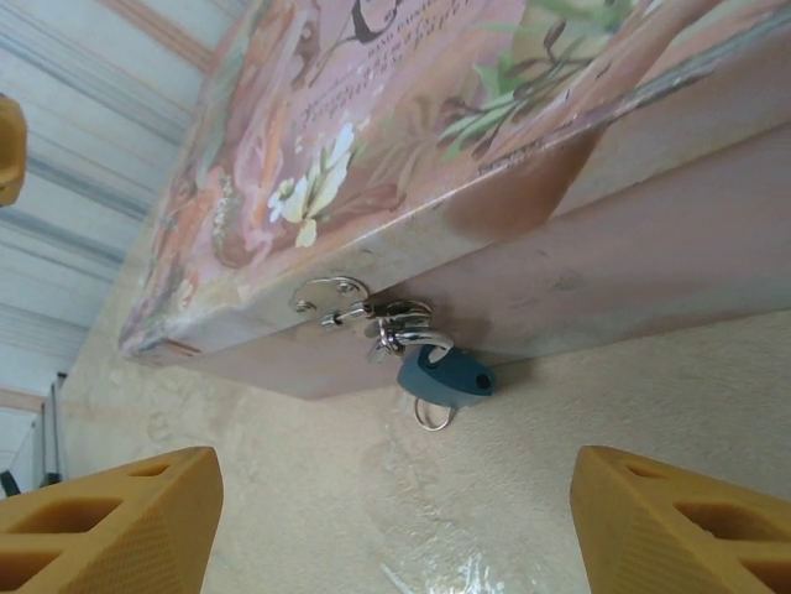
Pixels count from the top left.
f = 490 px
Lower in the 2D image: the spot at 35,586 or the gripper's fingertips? The spot at 35,586
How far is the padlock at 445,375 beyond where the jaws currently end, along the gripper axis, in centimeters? Approximately 5.1 cm
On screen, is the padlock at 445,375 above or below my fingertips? Above
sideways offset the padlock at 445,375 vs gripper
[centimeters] Right: 1.5 cm
